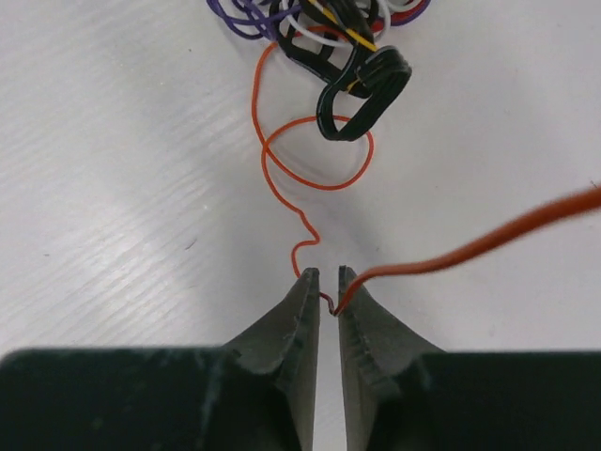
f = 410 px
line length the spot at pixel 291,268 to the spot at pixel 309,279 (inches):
2.1
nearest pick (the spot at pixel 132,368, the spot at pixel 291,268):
spot at pixel 132,368
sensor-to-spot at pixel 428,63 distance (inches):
7.0
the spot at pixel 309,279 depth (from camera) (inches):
5.1
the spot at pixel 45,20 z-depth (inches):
6.4
